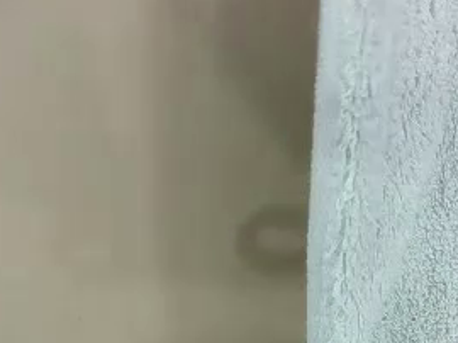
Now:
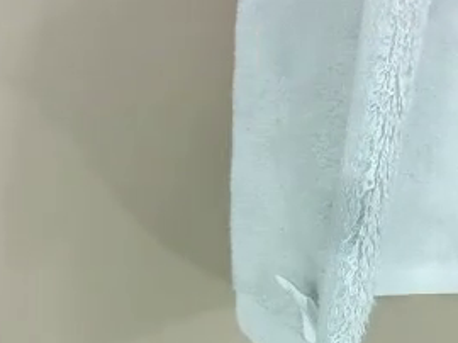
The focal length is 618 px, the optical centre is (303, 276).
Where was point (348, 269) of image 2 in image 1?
moved
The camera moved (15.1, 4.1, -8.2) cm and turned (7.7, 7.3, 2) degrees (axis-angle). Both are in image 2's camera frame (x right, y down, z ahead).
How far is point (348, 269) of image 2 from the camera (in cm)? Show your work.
In image 1: it moved, so can't triangulate
Depth by eye ≈ 14.2 cm
